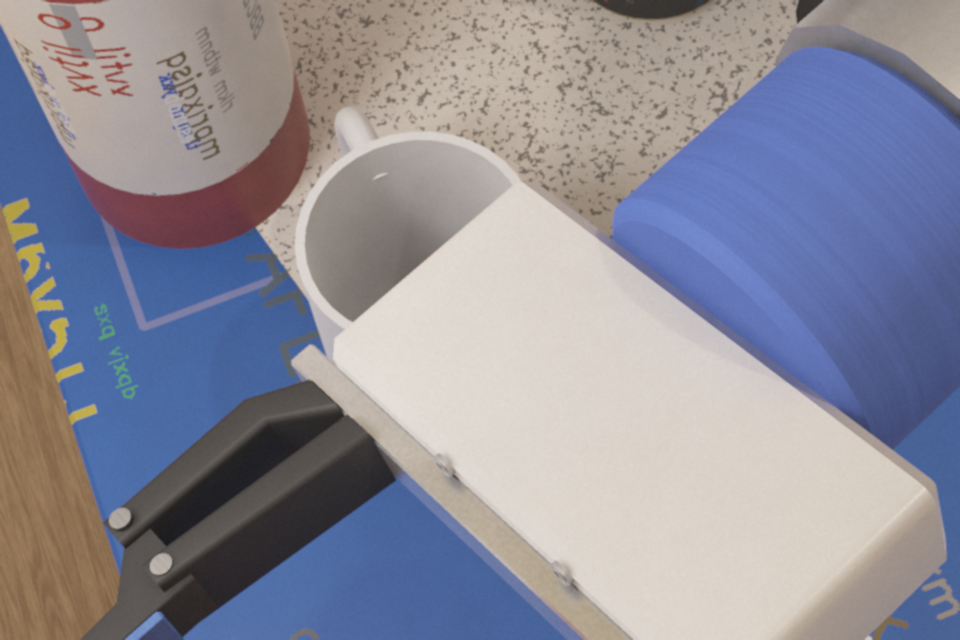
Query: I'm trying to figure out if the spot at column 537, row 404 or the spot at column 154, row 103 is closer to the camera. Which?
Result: The spot at column 537, row 404
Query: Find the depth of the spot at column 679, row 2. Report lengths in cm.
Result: About 75.2 cm
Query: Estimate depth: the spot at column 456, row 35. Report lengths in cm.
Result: About 76.8 cm
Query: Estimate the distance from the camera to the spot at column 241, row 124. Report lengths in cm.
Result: About 68.2 cm
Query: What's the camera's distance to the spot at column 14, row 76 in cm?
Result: About 77.5 cm
